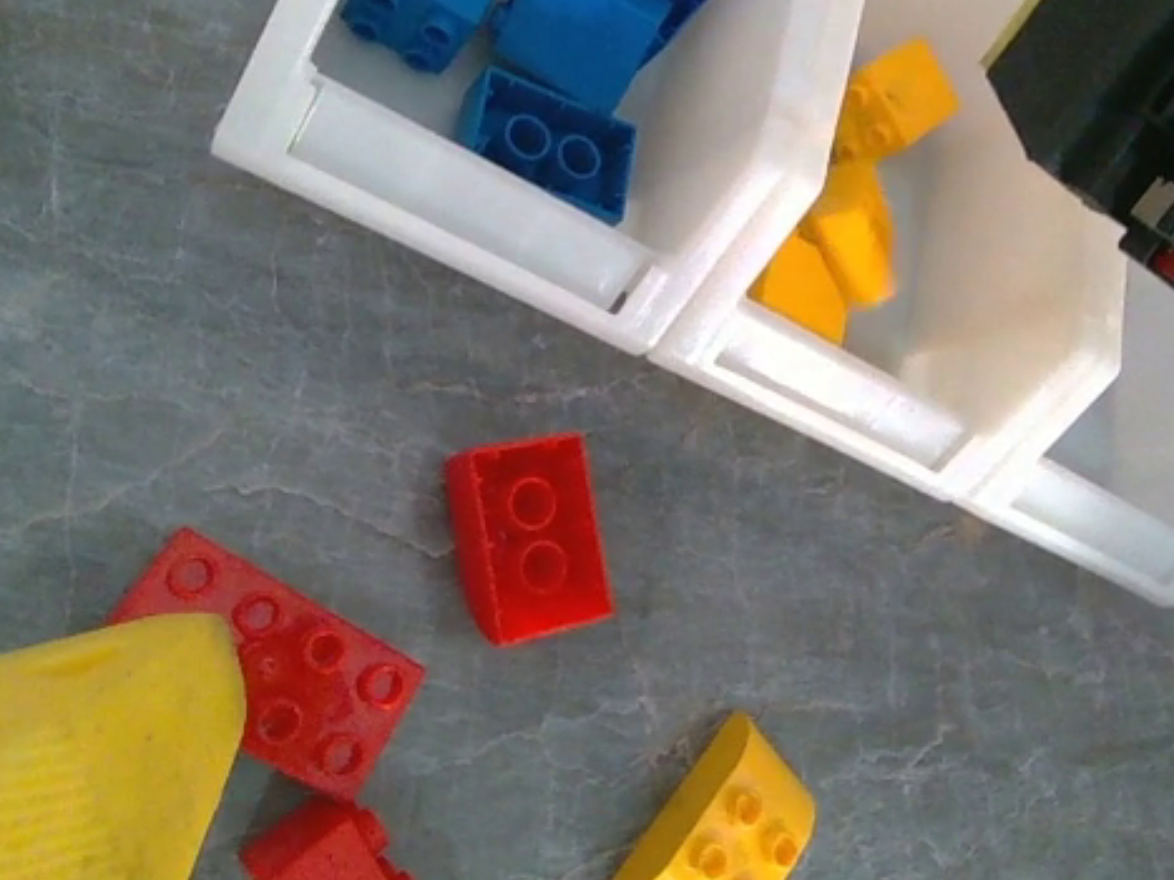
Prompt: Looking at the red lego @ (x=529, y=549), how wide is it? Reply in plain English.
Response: The red lego @ (x=529, y=549): about 1.4 in.

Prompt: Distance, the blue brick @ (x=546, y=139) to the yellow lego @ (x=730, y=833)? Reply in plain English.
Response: That's roughly 7.6 in.

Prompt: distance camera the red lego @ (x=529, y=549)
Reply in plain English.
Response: Its depth is about 9.7 in.

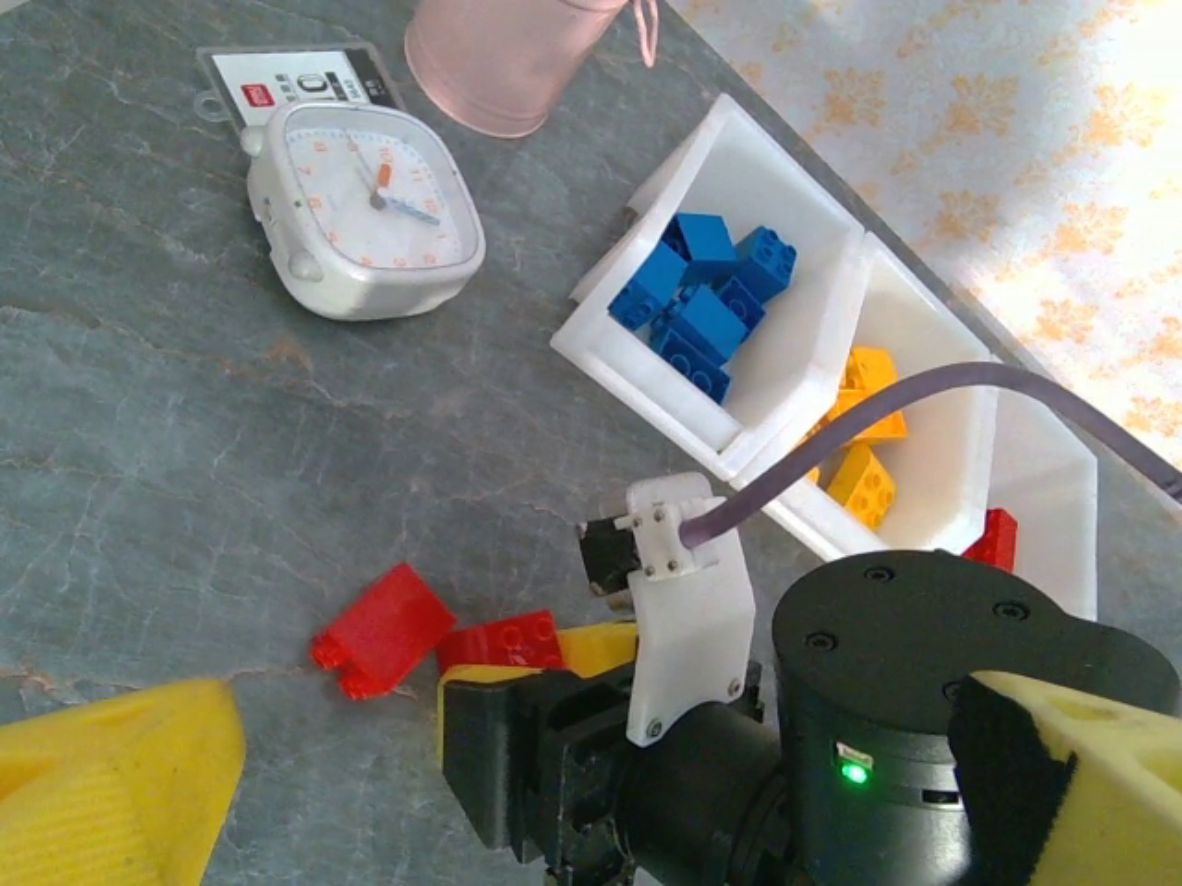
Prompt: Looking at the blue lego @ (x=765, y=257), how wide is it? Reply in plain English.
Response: The blue lego @ (x=765, y=257): about 1.5 in.

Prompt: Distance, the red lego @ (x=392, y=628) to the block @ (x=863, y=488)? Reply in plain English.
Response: That's roughly 11.4 in.

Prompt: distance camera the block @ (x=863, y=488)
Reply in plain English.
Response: Its depth is about 16.9 in.

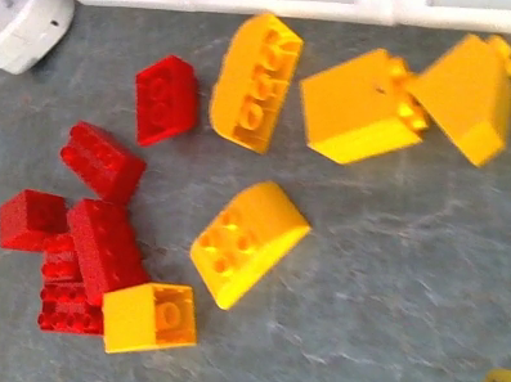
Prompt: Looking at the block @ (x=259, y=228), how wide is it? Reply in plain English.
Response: The block @ (x=259, y=228): about 1.4 in.

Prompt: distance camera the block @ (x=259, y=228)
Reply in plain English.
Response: Its depth is about 9.4 in.

